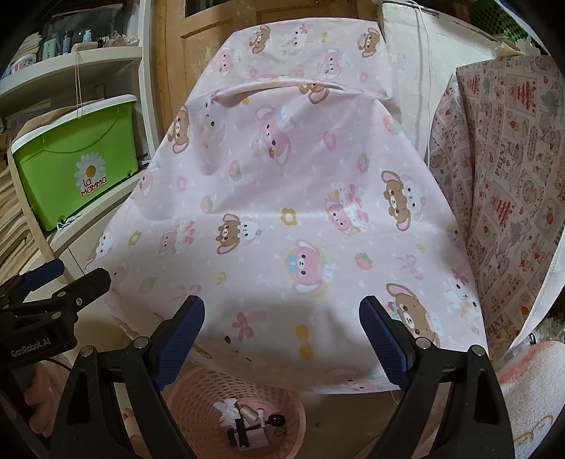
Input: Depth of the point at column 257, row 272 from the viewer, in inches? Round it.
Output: From where the picture was taken, the point at column 257, row 272 is about 9 in away.
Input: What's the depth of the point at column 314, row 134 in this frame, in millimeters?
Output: The z-distance from the camera to the point at column 314, row 134 is 269 mm.
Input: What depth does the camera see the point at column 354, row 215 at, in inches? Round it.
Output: The distance between the lens and the point at column 354, row 215 is 13 in.
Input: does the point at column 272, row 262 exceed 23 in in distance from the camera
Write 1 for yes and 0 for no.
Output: 0
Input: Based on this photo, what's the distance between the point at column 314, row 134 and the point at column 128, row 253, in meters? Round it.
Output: A string stretched from the point at column 314, row 134 to the point at column 128, row 253 would measure 0.33 m.
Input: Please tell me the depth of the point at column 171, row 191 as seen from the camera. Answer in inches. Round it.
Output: The distance between the lens and the point at column 171, row 191 is 13 in.
